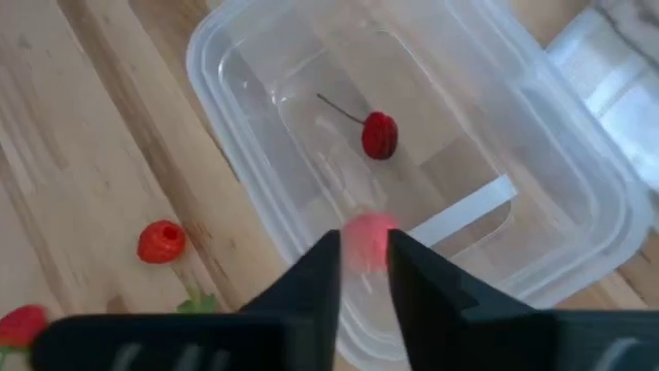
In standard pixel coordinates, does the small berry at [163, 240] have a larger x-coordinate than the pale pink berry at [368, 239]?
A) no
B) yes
A) no
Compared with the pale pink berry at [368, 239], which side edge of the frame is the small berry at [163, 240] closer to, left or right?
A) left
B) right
A) left
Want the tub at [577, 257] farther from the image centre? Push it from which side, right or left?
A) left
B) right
A) left
